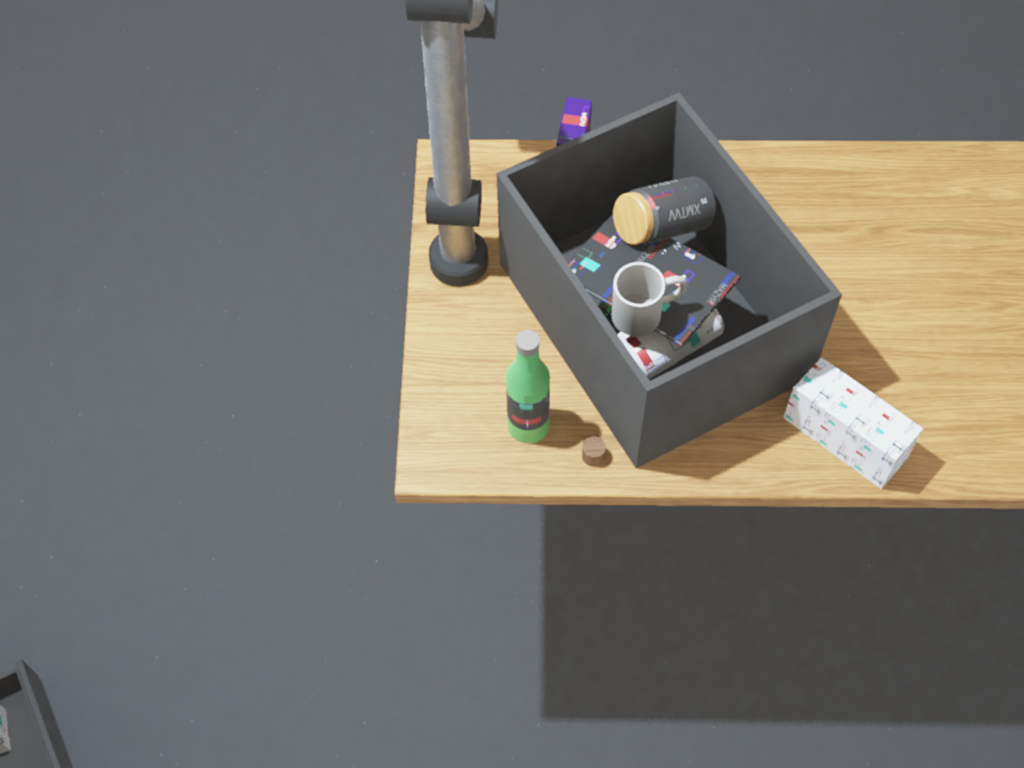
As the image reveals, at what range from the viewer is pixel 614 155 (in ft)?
6.51

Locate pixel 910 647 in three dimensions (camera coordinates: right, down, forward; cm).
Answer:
(77.2, 51.0, 263.2)

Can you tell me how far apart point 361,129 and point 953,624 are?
176.2 cm

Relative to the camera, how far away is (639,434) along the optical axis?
5.971 feet

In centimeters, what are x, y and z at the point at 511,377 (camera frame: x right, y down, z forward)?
(-0.1, -0.9, 180.3)

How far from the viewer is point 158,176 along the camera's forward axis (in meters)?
3.24

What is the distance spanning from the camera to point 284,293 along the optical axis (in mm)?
3063

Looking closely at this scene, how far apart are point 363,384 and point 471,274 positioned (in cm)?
95.6

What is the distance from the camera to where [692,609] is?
267.6 centimetres

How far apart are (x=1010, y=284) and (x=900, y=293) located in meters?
0.17

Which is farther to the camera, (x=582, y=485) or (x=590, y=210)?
(x=590, y=210)

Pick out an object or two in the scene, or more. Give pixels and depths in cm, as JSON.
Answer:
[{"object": "jar", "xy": [664, 210], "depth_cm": 189.3}, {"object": "box", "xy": [851, 422], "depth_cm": 183.5}]

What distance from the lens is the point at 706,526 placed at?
2.77 m

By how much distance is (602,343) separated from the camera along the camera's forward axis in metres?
1.79

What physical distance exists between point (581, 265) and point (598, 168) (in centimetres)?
16.6

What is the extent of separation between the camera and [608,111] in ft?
10.88

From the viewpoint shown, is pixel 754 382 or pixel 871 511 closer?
pixel 754 382
